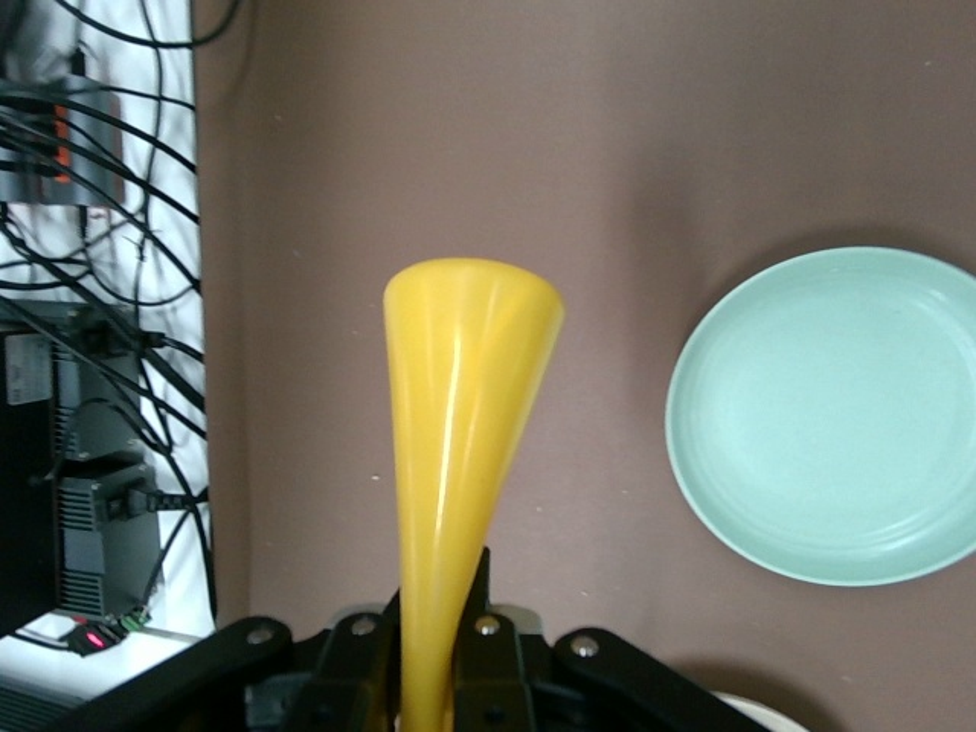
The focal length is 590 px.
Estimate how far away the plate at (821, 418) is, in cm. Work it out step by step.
Physical size ≈ 19.7 cm
Opposite edges: (821, 252), (821, 583)
Size in the image = 583 - 252 = 331 px
Depth = focal length × physical size / size in the image = 590 × 19.7 / 331 = 35.1 cm
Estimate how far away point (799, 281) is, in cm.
34.3
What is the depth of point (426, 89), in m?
0.397
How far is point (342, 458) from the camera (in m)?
0.454
